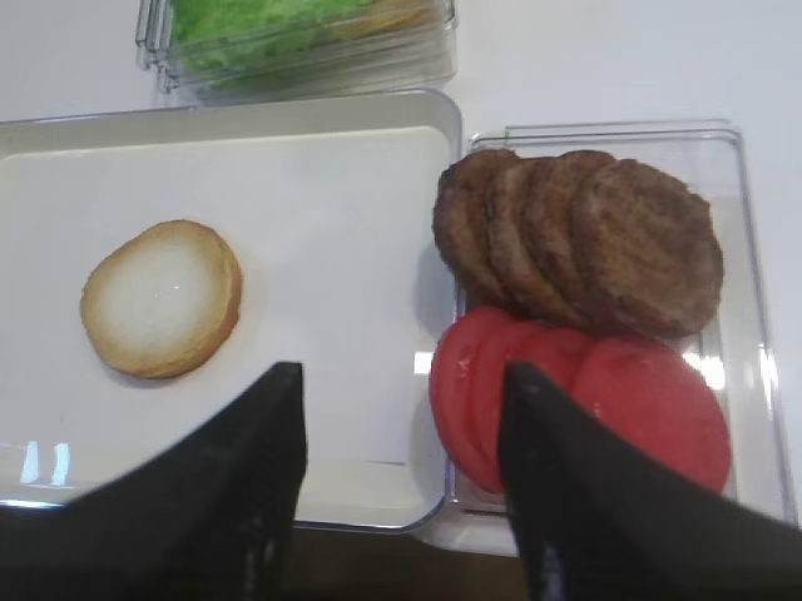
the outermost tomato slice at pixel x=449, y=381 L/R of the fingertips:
Right
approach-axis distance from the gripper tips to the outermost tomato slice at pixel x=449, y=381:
12.1 cm
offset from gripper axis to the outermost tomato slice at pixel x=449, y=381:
Right by 2.0 cm and down by 6.7 cm
